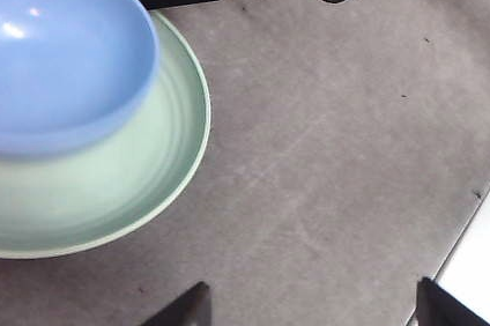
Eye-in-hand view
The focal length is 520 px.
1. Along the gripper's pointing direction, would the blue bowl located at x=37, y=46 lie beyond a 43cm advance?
nope
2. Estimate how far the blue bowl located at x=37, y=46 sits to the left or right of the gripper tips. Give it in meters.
The TCP must translate sideways to align with the blue bowl located at x=37, y=46, by 0.162m to the left.
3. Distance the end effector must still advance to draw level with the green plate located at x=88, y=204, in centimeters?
The forward distance from the fingertips along the gripper's axis to the green plate located at x=88, y=204 is 16.6cm.
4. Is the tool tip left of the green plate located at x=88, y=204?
nope
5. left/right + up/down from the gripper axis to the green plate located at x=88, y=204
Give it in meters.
To center the green plate located at x=88, y=204 on the tool axis, the gripper moves 0.129m to the left and 0.051m down.
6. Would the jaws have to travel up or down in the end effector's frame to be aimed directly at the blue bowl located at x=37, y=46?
In the tool frame, the vertical direction toward the blue bowl located at x=37, y=46 is up.
